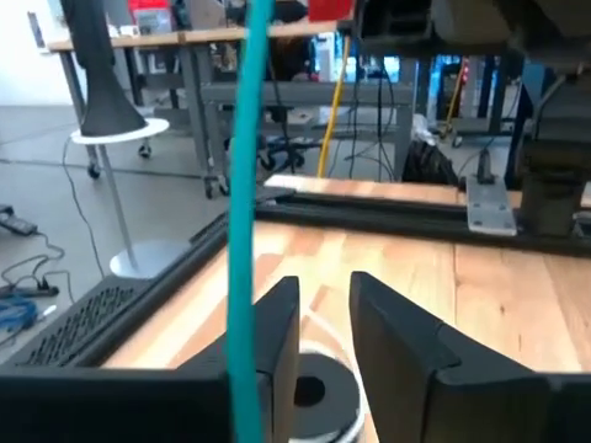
Question: How far do the fingertips need to slide left or right to match up with the spool? Use a full sentence.
Answer: The left/right displacement of the spool relative to the tool tip is 13 millimetres to the right.

Question: Find the distance between the spool and the camera. Use a full sentence.
Answer: The spool sits 253 millimetres from the camera.

